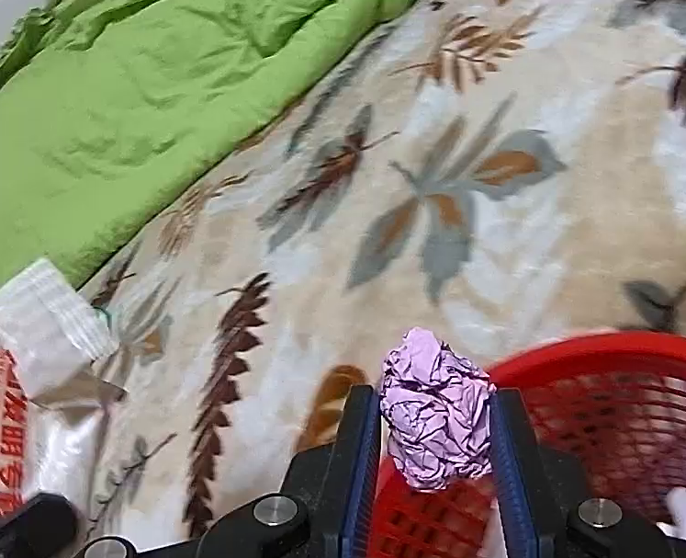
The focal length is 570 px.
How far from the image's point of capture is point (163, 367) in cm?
45.8

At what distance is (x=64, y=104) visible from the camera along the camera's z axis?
2.730 ft

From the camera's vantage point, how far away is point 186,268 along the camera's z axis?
54.3 cm

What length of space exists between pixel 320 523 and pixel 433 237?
26.9cm

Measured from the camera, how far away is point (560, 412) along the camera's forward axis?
0.238 meters

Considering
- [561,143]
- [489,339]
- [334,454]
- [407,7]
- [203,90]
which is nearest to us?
[334,454]

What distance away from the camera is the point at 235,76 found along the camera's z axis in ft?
2.542

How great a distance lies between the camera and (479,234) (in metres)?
0.315

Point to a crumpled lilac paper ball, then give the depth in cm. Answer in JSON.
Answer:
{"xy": [437, 417], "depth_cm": 12.0}

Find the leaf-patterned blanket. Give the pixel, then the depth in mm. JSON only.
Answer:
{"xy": [532, 174], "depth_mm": 316}

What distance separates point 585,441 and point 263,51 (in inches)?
27.82

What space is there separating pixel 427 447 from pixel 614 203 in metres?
0.205

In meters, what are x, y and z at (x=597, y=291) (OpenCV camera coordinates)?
(0.122, 0.007, 0.252)

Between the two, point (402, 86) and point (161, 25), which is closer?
point (402, 86)

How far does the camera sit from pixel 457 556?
25.9 centimetres

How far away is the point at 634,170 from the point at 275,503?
0.265 meters

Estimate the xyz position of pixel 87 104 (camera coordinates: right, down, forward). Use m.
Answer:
(-0.420, -0.271, 0.813)

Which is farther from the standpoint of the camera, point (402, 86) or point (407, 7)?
point (407, 7)

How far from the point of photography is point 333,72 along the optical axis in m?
0.689
